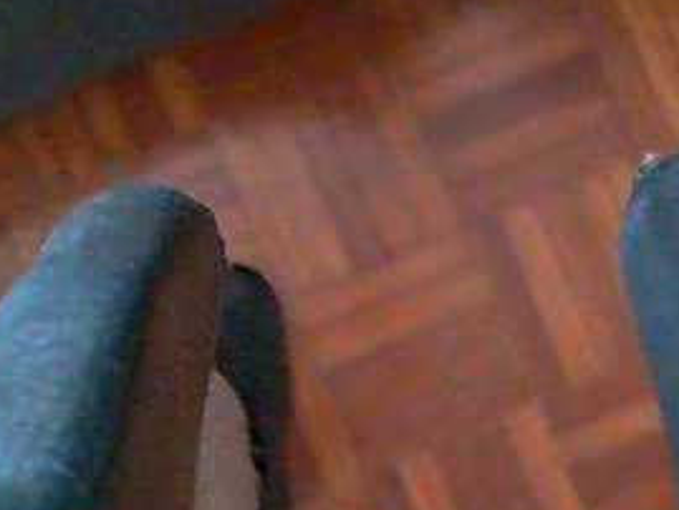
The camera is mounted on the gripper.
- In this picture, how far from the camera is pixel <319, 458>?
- 66.6 centimeters
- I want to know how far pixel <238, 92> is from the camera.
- 67.1 centimeters
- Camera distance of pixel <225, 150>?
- 67.3 centimeters
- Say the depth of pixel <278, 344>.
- 66.5 centimeters
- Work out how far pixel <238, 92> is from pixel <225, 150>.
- 3.9 centimeters
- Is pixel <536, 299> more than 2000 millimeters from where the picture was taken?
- no
